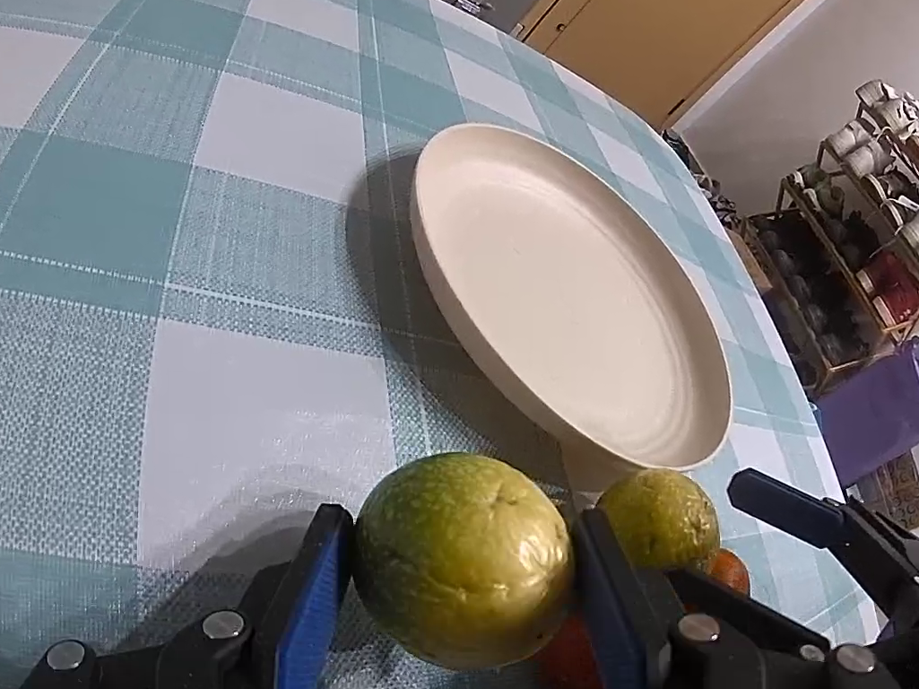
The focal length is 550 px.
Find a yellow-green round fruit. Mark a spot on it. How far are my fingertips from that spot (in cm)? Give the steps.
Where the fingertips would meet: pixel (462, 520), depth ≈ 13.1 cm
Yellow-green round fruit: pixel (463, 565), depth ≈ 9.8 cm
Ahead = object depth - fingertip depth = 9.8 - 13.1 = -3.3 cm
Right of the fingertips ≈ 0.0 cm
Down from the fingertips ≈ 0.0 cm
Distance = sqrt(ahead^2 + right^2 + down^2) = sqrt((-3.3)^2 + 0.0^2 + 0.0^2) = 3.3 cm
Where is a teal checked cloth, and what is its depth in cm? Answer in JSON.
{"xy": [95, 301], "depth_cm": 13.3}
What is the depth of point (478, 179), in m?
0.265
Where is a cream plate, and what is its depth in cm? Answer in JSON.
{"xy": [558, 290], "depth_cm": 26.3}
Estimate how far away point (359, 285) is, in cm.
19.6
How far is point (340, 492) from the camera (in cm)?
15.2
